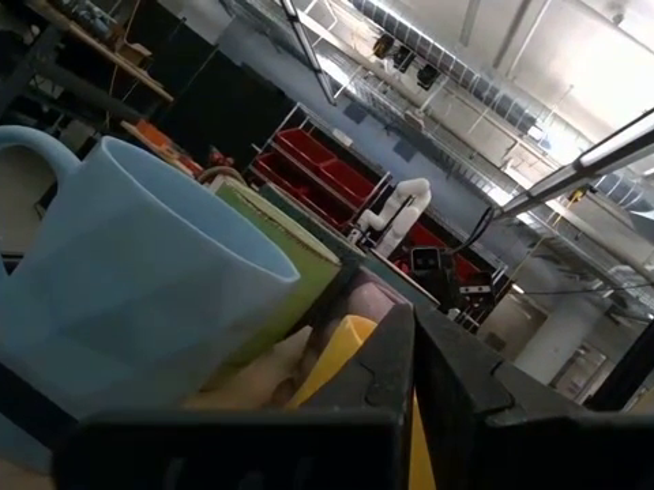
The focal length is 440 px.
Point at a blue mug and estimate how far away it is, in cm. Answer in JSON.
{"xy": [147, 283], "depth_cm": 14.8}
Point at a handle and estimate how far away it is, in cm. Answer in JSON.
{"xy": [2, 136], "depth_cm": 15.4}
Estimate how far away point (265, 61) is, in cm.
499.6
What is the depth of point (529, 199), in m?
4.212
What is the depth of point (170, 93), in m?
4.130
